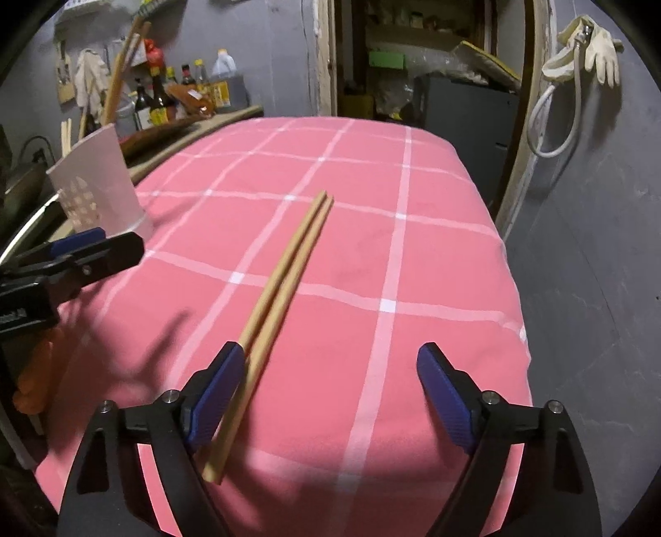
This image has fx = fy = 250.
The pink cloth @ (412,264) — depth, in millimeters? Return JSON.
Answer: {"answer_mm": 175}
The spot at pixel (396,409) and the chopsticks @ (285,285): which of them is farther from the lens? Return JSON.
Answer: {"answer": "chopsticks @ (285,285)"}
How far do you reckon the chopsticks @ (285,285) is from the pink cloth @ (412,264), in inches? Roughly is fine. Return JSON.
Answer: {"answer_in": 4}
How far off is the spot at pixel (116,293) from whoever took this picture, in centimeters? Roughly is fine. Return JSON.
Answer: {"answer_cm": 16}
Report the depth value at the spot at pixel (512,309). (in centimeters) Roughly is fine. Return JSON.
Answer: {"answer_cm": 14}
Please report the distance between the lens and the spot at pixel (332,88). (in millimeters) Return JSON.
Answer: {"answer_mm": 677}
